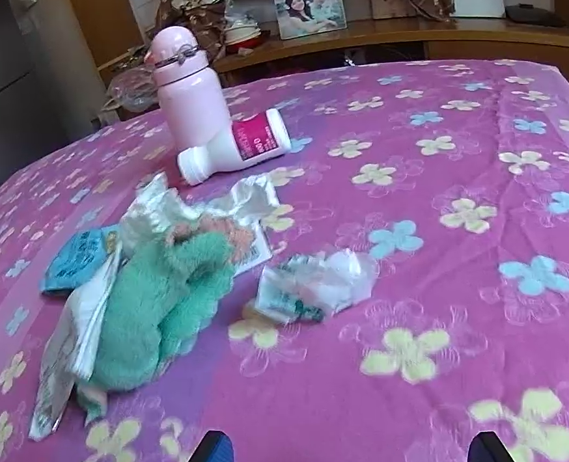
From this vantage point, how far off is the bench near x=471, y=394, in metres?
=> About 0.155 metres
Which one is farther, camera-wise: the spot at x=161, y=258 or the bottle near x=236, y=147?
=> The bottle near x=236, y=147
How far is the spot at x=508, y=10 from me, looking through this camera, in metres?
=> About 1.188 metres
The spot at x=553, y=348 and the spot at x=37, y=343: which one is nearer to the camera?
=> The spot at x=553, y=348
